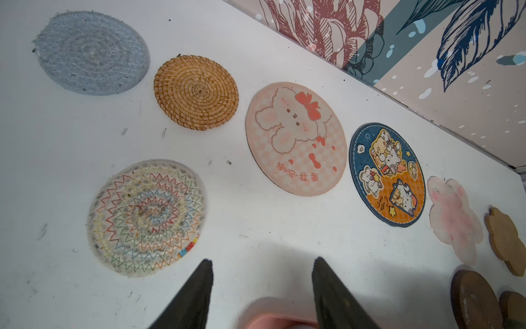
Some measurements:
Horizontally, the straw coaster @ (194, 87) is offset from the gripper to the left.
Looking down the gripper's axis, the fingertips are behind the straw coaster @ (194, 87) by 201 millimeters.
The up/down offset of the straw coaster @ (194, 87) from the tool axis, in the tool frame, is 58 millimeters up.
